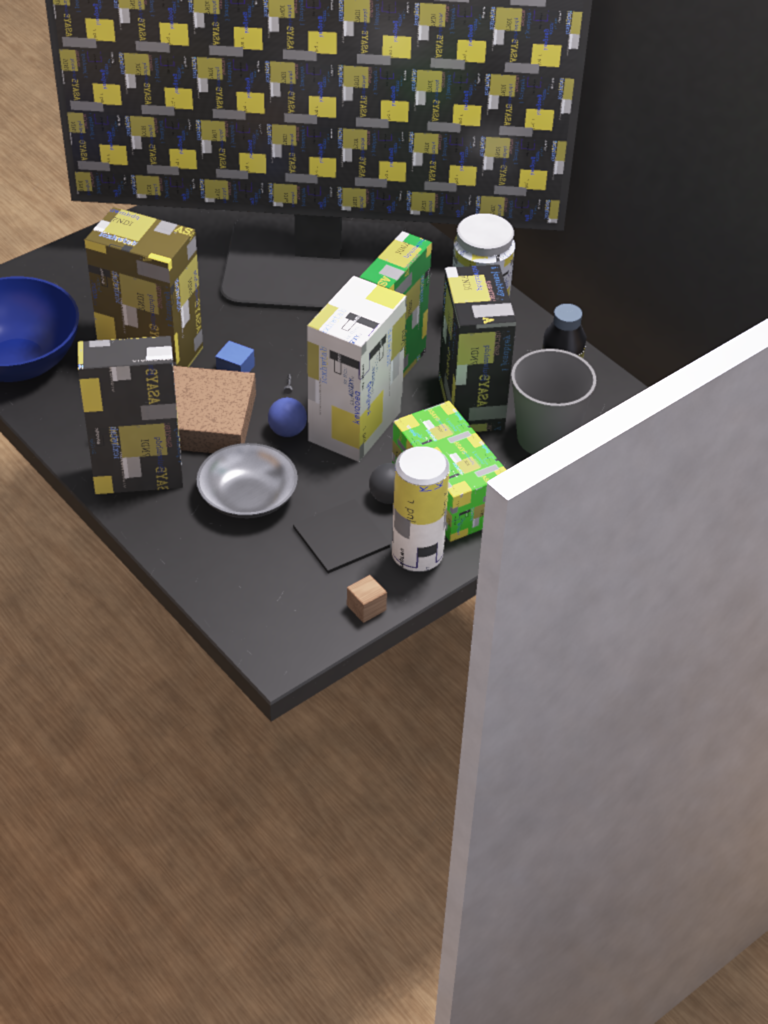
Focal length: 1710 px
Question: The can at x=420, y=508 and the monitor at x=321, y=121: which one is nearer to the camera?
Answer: The can.

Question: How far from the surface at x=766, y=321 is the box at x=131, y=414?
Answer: 0.74 m.

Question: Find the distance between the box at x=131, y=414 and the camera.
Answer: 1.73 m.

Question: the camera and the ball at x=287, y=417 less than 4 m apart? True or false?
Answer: True.

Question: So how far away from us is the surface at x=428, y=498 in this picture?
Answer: 1.66 m.

